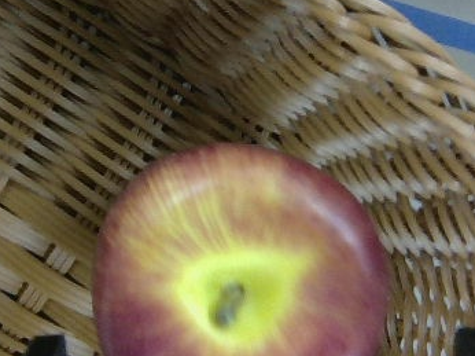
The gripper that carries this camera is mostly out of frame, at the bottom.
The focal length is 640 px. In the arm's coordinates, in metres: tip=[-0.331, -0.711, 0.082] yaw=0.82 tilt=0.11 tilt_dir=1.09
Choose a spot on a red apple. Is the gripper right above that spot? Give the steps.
Red apple: pixel (242, 276)
Going straight down, the gripper lands at: (253, 336)
Gap right in the picture ≈ -0.002 m
Gap up in the picture ≈ 0.016 m
Picture right, in the arm's axes = (cos(yaw), sin(yaw)) = (cos(0.82), sin(0.82)) = (0.682, 0.731)
Picture up, in the arm's axes = (-sin(yaw), cos(yaw)) = (-0.731, 0.682)
Move = gap right × picture right + gap up × picture up = -0.002 × (0.682, 0.731) + 0.016 × (-0.731, 0.682) = (-0.013, 0.009) m
Target = tip + move = (-0.331, -0.711) + (-0.013, 0.009) = (-0.344, -0.702) m
Distance to move = √((-0.013)² + 0.009²) = 0.016 m
Lined up (within 0.02 m)? 0.016 < 0.02, so yes
